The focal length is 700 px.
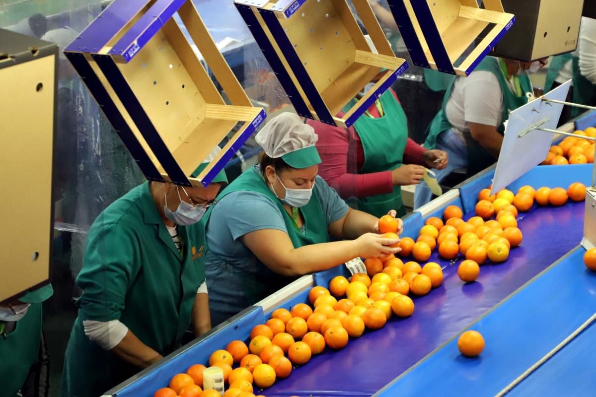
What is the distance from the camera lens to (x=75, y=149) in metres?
2.86

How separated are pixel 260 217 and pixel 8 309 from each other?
1322mm

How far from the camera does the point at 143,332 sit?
10.5 ft

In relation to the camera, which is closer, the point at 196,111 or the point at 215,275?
the point at 196,111

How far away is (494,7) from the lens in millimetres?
3049

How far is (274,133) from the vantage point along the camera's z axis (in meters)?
3.35

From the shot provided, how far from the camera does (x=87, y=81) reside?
2.03 metres

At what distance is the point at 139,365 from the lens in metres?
3.08

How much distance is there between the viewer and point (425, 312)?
2.99m

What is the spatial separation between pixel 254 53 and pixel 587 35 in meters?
3.54

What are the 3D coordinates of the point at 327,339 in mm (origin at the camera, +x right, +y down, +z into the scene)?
(117, 568, 2803)

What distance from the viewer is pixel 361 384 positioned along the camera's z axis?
253 cm

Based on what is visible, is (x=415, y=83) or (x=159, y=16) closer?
(x=159, y=16)

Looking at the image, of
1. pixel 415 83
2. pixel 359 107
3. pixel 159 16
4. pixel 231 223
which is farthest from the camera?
pixel 415 83

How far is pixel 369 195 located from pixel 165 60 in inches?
93.3

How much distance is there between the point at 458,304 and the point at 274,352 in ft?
2.77

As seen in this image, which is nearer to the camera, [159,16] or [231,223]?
[159,16]

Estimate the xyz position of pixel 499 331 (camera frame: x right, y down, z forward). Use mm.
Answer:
(752, 497, 2598)

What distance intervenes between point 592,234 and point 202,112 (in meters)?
1.77

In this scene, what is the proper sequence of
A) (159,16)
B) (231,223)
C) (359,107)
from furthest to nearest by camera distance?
(231,223) > (359,107) > (159,16)

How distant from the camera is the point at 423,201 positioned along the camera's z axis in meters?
5.41

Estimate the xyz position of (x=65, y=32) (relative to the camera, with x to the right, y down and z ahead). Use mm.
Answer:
(-876, -629, 2631)

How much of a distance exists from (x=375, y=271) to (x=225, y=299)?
2.90 ft
